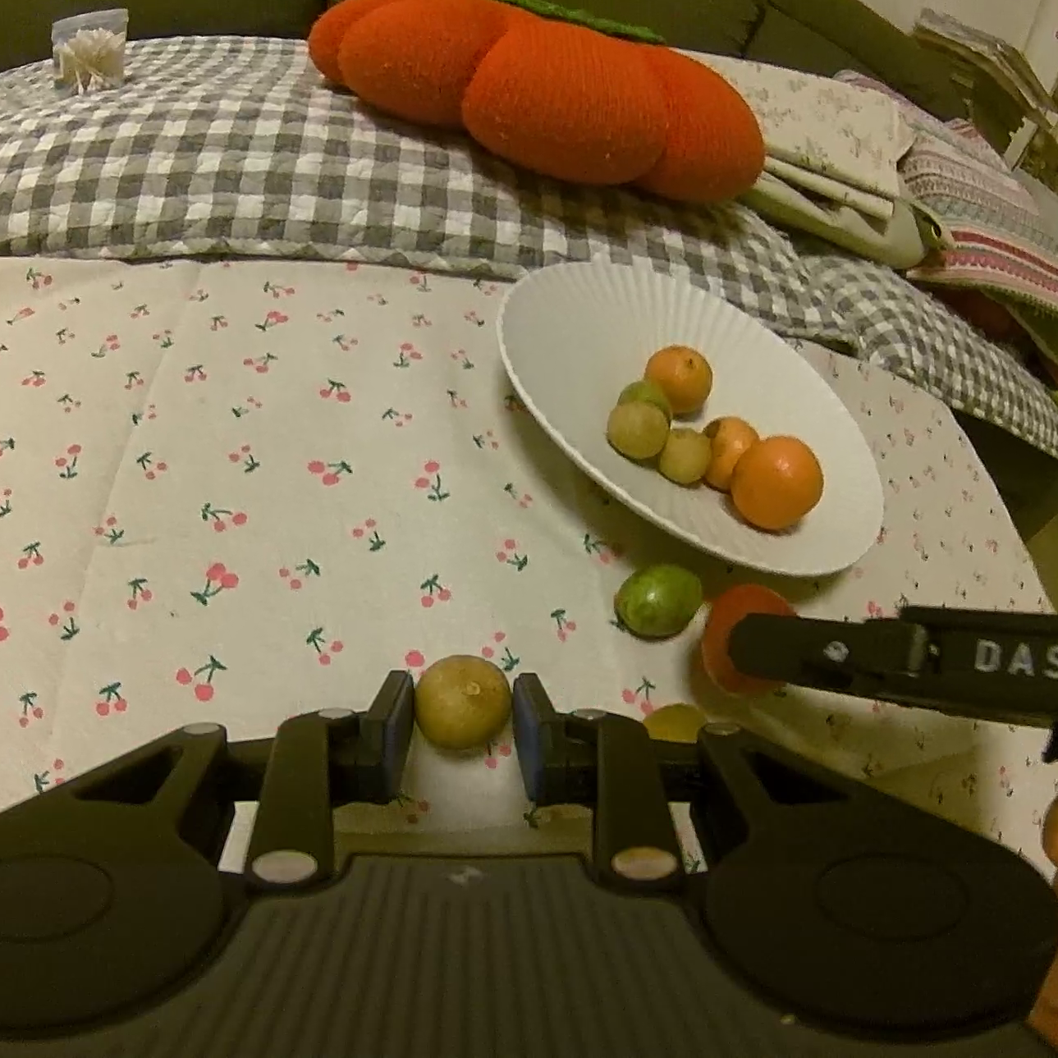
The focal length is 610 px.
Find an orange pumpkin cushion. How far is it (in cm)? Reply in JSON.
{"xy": [554, 89], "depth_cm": 27.7}
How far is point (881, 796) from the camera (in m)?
0.06
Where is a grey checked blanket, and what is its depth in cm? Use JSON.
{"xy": [209, 171], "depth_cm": 28.6}
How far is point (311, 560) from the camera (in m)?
0.21
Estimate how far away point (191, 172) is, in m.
0.28
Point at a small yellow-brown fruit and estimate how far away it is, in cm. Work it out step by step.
Pixel: (463, 701)
Opposite edges: (463, 655), (463, 752)
Span in pixels = 752 − 655 = 97 px
True span ≈ 2.6 cm
Depth = focal length × true span / span in pixels = 610 × 2.6 / 97 = 16.4 cm
